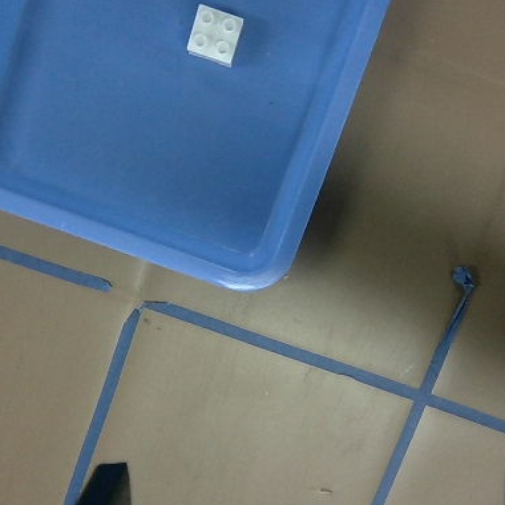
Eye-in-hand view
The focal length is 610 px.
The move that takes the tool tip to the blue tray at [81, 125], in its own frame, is 6.2 inches left, 4.6 inches up and 12.6 inches forward.
